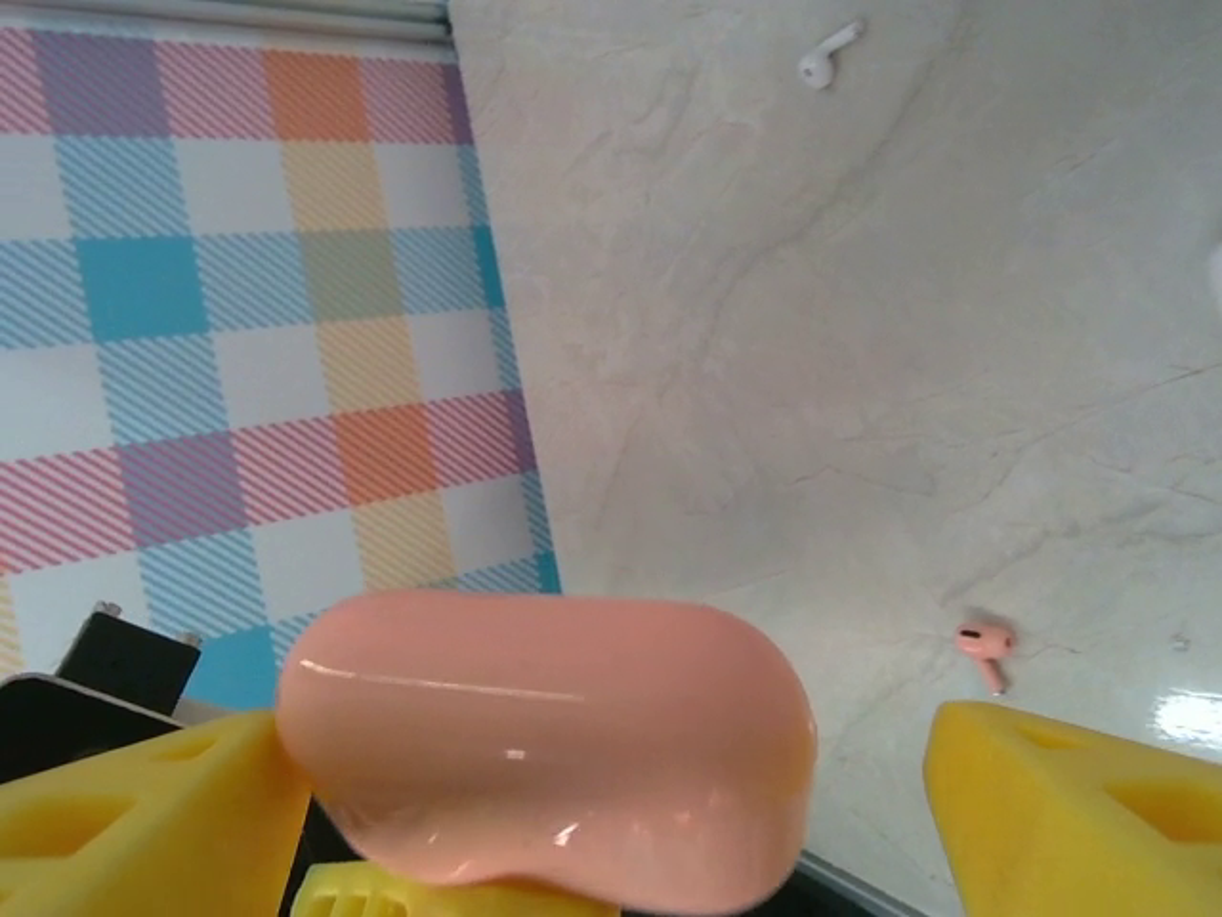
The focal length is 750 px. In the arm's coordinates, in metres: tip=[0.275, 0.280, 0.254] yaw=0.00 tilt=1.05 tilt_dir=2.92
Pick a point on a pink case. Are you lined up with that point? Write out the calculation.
Pink case: at (545, 765)
Going straight down, the gripper lands at: (614, 744)
Error right in the image ≈ 0.013 m, after correcting for the viewing angle (in raw pixels, the point is left of the landing spot)
Error up in the image ≈ 0.011 m, after correcting for the viewing angle (in raw pixels, the point is below the landing spot)
Image right, in the arm's axes = (cos(yaw), sin(yaw)) = (cos(0.00), sin(0.00)) = (1.000, 0.000)
Image up, in the arm's axes = (-sin(yaw), cos(yaw)) = (0.000, 1.000)
Move = error right * image right + error up * image up = 0.013 * (1.000, 0.000) + 0.011 * (0.000, 1.000) = (0.013, 0.011) m
Goal = tip + move = (0.275, 0.280) + (0.013, 0.011) = (0.288, 0.291) m
Length of the move = sqrt(0.013^2 + 0.011^2) = 0.017 m
Lined up (within 0.02 m)? 0.017 < 0.02, so yes
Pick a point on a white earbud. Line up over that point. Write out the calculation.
White earbud: at (825, 54)
Going straight down, the gripper lands at: (614, 744)
Error right in the image ≈ -0.202 m, after correcting for the viewing angle (in raw pixels, the point is right of the landing spot)
Error up in the image ≈ 0.146 m
Image right, in the arm's axes = (cos(yaw), sin(yaw)) = (cos(0.00), sin(0.00)) = (1.000, 0.000)
Image up, in the arm's axes = (-sin(yaw), cos(yaw)) = (0.000, 1.000)
Move = error right * image right + error up * image up = -0.202 * (1.000, 0.000) + 0.146 * (0.000, 1.000) = (-0.202, 0.146) m
Goal = tip + move = (0.275, 0.280) + (-0.202, 0.146) = (0.073, 0.426) m
Length of the move = sqrt((-0.202)^2 + 0.146^2) = 0.249 m
Lined up before moving (within 0.02 m)? 0.249 >= 0.02, so no
